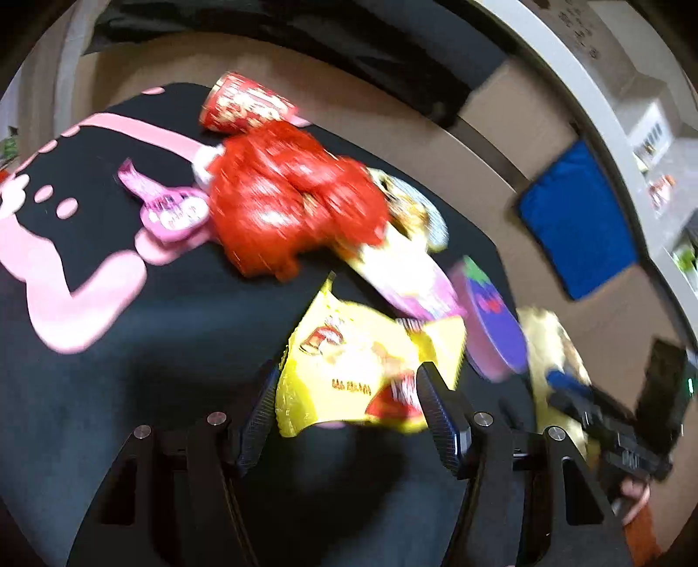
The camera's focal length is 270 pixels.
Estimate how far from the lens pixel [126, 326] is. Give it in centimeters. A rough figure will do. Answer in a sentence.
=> Pixel [126, 326] appears at a camera distance of 10 centimeters.
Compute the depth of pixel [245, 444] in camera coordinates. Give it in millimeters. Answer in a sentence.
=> The distance between the lens and pixel [245, 444] is 67 millimeters.
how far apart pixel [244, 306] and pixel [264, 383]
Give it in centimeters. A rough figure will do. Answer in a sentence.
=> Pixel [244, 306] and pixel [264, 383] sit about 6 centimeters from each other.
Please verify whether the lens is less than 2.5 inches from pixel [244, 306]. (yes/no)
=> no
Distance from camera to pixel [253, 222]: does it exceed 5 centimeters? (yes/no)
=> yes
